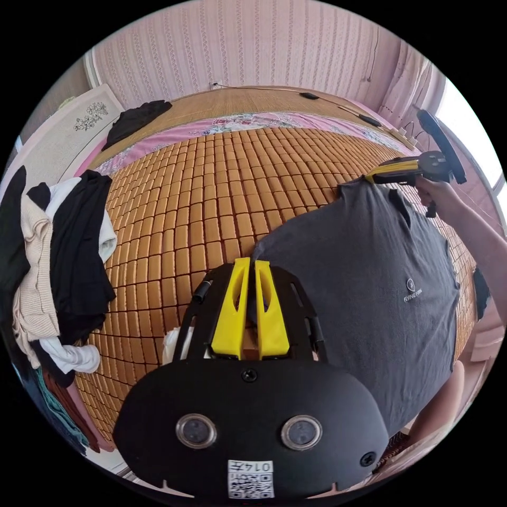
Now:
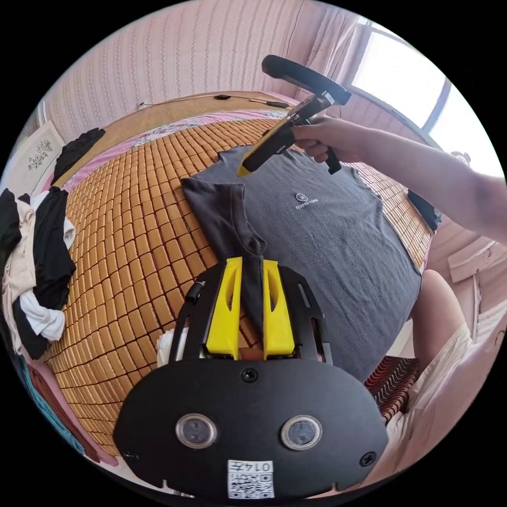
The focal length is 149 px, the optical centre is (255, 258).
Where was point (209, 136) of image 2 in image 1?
[311, 147]
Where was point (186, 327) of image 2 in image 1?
on the gripper
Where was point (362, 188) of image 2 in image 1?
[451, 273]
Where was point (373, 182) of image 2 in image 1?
[456, 260]
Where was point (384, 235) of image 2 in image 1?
[449, 334]
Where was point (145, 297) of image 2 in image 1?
hidden
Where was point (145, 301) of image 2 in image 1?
hidden
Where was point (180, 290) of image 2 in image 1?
hidden
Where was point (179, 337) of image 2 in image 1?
on the gripper
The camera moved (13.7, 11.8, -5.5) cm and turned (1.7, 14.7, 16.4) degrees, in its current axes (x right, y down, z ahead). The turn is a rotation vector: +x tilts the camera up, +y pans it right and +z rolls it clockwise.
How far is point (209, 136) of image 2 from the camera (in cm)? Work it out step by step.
Same point in image 1: (311, 147)
Lens distortion: too large to triangulate
Depth ≈ 39.2 cm
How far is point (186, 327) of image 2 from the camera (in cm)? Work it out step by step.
Same point in image 1: it moves with the camera, so can't triangulate
Depth ≈ 6.8 cm
